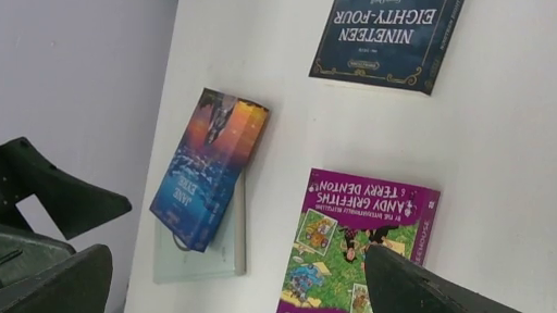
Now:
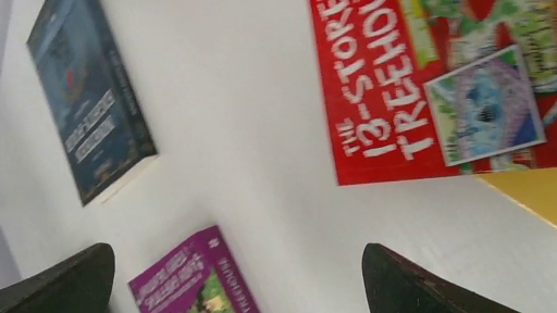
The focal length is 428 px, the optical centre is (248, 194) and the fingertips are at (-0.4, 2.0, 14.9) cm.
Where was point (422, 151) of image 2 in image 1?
out of view
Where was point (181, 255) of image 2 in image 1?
[392, 191]
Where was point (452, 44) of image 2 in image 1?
out of view
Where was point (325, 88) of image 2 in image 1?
out of view
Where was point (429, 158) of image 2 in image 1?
out of view
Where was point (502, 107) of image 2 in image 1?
out of view
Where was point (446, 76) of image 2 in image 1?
out of view
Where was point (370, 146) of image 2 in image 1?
out of view
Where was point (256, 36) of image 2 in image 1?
out of view
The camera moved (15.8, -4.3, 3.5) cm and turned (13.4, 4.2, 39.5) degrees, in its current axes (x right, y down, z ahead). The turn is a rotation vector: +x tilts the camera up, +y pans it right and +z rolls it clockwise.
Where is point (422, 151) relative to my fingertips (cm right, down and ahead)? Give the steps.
In image 1: out of view, so can't triangulate
Estimated depth ≈ 19.5 cm
Right of the camera = (x - centre x) · depth / focal length = (422 - 248) · 19.5 / 428 = 7.9 cm
Down from the camera = (y - centre y) · depth / focal length = (151 - 194) · 19.5 / 428 = -2.0 cm
Offset = (right, down, depth) - fingertips = (7.9, -2.0, 19.5) - (-0.4, 2.0, 14.9) = (8.3, -4.0, 4.6) cm
Between the fingers? no
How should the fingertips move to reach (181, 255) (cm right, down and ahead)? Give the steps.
In image 1: (392, 191)
Lens distortion: small
Corrected for the turn = (392, 191) rotated by (-13.4, -4.2, -39.5) degrees = (359, 204)
Parallax in x = 359 - 181 = 178 px
Pixels from centre = 359 - 248 = 111 px
Depth = (focal length · move right - pixels from centre · move ahead) / parallax = (428 · 15.8 - 111 · 3.5) / 178 = (6762.4 - 388.5) / 178 = 6373.9 / 178 = 35.8 cm
Right of the camera = (x - centre x) · depth / focal length = (181 - 248) · 35.8 / 428 = -5.6 cm
Down from the camera = (y - centre y) · depth / focal length = (255 - 194) · 35.8 / 428 = 5.1 cm
Offset = (right, down, depth) - fingertips = (-5.6, 5.1, 35.8) - (-0.4, 2.0, 14.9) = (-5.2, 3.1, 20.9) cm
Between the fingers? no
